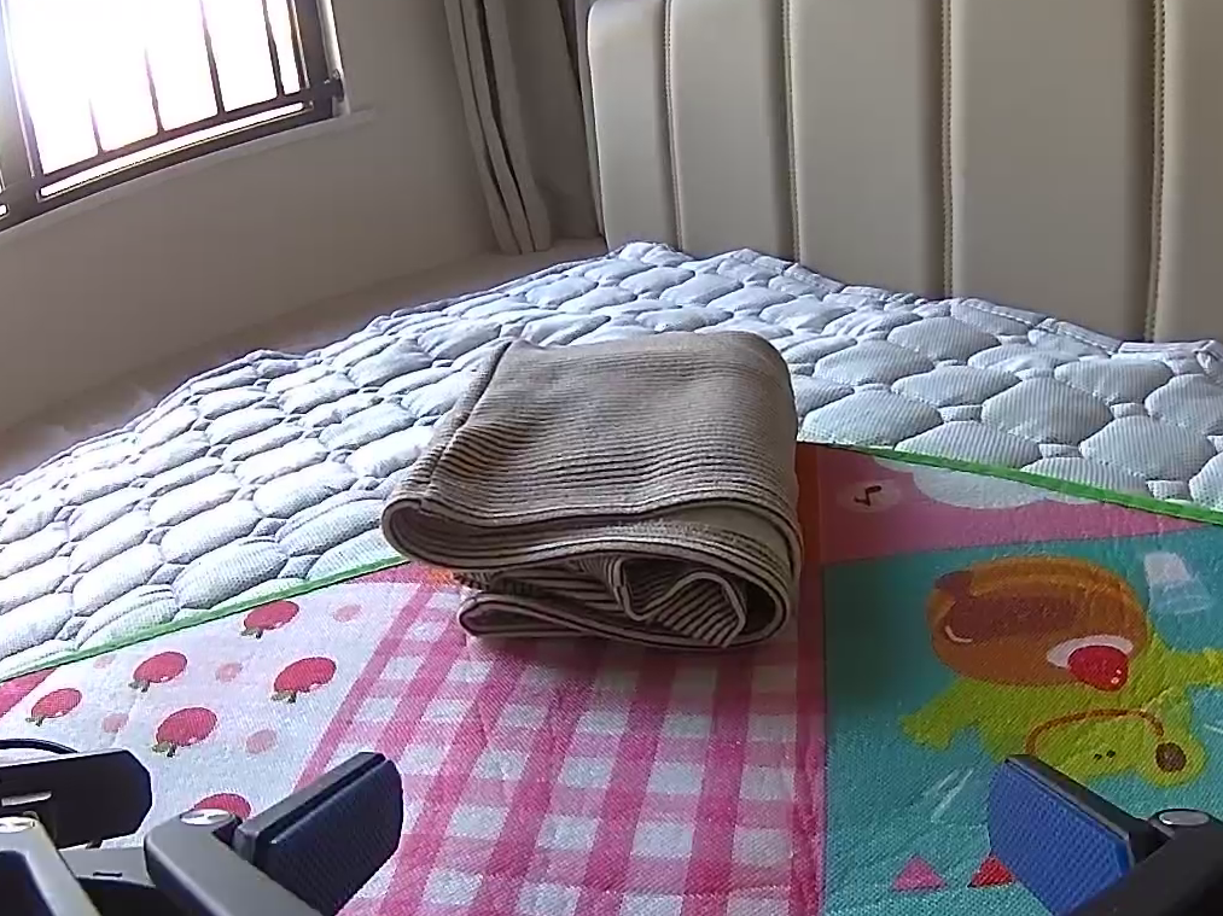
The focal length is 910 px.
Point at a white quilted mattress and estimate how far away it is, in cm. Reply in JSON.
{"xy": [249, 485], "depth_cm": 56.5}
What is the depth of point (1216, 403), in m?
0.471
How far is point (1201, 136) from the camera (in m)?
0.483
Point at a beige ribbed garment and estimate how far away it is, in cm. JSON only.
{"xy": [611, 490], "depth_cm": 35.3}
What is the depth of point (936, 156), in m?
0.666
